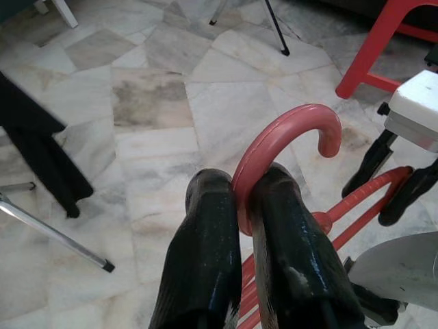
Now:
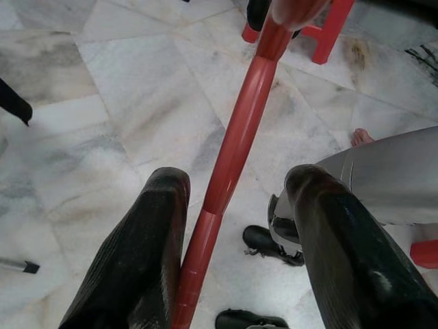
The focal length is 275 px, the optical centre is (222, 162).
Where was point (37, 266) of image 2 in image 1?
[113, 267]
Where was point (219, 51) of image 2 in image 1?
[310, 103]
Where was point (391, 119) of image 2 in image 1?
out of view
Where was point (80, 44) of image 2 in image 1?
[187, 83]
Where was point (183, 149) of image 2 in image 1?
hidden
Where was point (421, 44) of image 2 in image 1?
out of view
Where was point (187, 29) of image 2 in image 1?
[282, 80]
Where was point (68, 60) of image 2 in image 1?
[175, 95]
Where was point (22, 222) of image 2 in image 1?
[110, 225]
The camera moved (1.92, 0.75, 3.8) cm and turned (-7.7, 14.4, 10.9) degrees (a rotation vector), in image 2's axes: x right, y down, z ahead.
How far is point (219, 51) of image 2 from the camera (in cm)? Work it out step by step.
Match in image 1: (310, 103)
Lens distortion: small
With the camera's turn undone = (310, 103) rotated by (7.7, -14.4, -10.9) degrees = (224, 57)
Disparity in y = 57 - 51 = 6 px, too small to triangulate
Depth ≈ 100.9 cm
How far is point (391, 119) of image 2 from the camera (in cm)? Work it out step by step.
Match in image 1: out of view, so can't triangulate
Depth ≈ 96.9 cm
